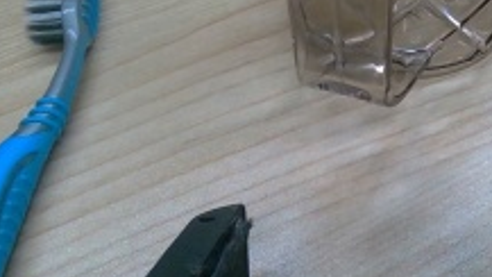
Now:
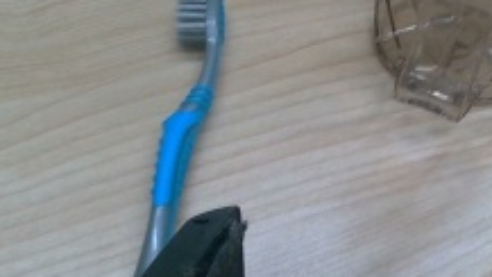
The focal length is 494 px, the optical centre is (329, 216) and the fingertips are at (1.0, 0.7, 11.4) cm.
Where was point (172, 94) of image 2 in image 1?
[24, 111]
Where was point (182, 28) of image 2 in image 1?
[34, 21]
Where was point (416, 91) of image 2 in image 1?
[331, 72]
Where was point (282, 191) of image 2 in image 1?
[156, 230]
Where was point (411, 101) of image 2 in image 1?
[322, 85]
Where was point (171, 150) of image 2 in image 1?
out of view
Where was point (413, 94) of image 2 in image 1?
[328, 76]
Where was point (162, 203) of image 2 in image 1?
out of view
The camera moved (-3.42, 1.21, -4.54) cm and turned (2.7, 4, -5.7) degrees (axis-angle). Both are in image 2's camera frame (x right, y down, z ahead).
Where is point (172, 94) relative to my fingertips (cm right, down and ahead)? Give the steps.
Same point in image 1: (24, 111)
Lens distortion: small
With the camera's turn undone = (24, 111) rotated by (-2.7, -4, 5.7) degrees = (-11, 98)
Parallax in x = -11 - 172 = -183 px
Pixels from centre = -11 - 329 = -340 px
Depth = (focal length * move right - pixels from centre * move ahead) / parallax = (494 * (-3.42) - (-340) * (-4.54)) / (-183) = (-1689.48 - 1543.6) / (-183) = -3233.08 / (-183) = 17.7 cm
Right of the camera = (x - centre x) * depth / focal length = (172 - 329) * 17.7 / 494 = -5.6 cm
Down from the camera = (y - centre y) * depth / focal length = (94 - 216) * 17.7 / 494 = -4.4 cm
From the fingertips = (right, down, depth) - fingertips = (-5.6, -4.4, 17.7) - (1.0, 0.7, 11.4) = (-6.6, -5.1, 6.3) cm
If I closed now, would that point be between the fingertips? no
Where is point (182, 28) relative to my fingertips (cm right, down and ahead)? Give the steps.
Same point in image 1: (34, 21)
Lens distortion: small
With the camera's turn undone = (34, 21) rotated by (-2.7, -4, 5.7) degrees = (12, 9)
Parallax in x = 12 - 182 = -170 px
Pixels from centre = 12 - 329 = -317 px
Depth = (focal length * move right - pixels from centre * move ahead) / parallax = (494 * (-3.42) - (-317) * (-4.54)) / (-170) = (-1689.48 - 1439.18) / (-170) = -3128.66 / (-170) = 18.4 cm
Right of the camera = (x - centre x) * depth / focal length = (182 - 329) * 18.4 / 494 = -5.5 cm
Down from the camera = (y - centre y) * depth / focal length = (28 - 216) * 18.4 / 494 = -7.0 cm
From the fingertips = (right, down, depth) - fingertips = (-5.5, -7.0, 18.4) - (1.0, 0.7, 11.4) = (-6.5, -7.7, 7.0) cm
If I closed now, would that point be between the fingertips? no
